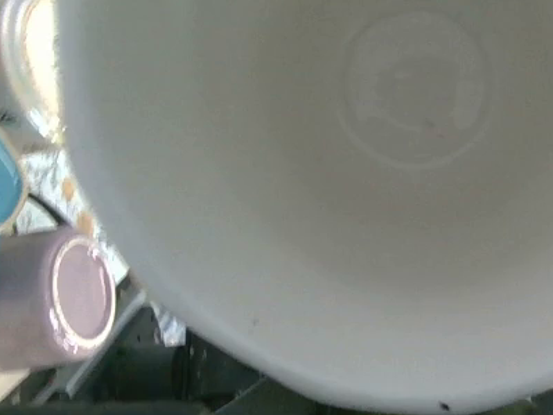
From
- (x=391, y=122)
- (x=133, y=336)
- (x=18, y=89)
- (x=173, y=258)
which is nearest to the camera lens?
(x=173, y=258)

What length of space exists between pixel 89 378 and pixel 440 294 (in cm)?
51.9

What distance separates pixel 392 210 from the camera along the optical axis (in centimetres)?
10.0

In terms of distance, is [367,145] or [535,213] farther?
[367,145]

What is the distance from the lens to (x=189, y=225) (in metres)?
0.090

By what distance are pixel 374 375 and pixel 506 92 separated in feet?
0.176

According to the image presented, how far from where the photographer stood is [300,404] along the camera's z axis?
83 mm

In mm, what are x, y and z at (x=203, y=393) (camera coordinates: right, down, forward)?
(-62, 164, 540)

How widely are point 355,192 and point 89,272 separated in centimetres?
33.9

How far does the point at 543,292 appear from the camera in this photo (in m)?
0.077

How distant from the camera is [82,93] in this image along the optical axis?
0.276ft

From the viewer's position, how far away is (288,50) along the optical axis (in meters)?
0.105

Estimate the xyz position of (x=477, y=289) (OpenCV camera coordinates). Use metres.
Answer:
(0.029, 0.012, 0.083)

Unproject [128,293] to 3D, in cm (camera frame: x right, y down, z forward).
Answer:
(-14.4, 8.7, 63.2)

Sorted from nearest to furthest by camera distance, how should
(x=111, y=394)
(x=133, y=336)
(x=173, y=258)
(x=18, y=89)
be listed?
(x=173, y=258) < (x=18, y=89) < (x=111, y=394) < (x=133, y=336)

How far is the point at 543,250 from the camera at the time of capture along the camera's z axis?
82 mm

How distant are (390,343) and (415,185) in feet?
0.107

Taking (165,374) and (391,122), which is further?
(165,374)

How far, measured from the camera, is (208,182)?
95 mm

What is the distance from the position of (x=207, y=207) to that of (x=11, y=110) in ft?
0.888

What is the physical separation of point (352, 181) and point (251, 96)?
0.022m

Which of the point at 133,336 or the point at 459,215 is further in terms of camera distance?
the point at 133,336

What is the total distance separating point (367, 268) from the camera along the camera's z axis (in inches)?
3.61
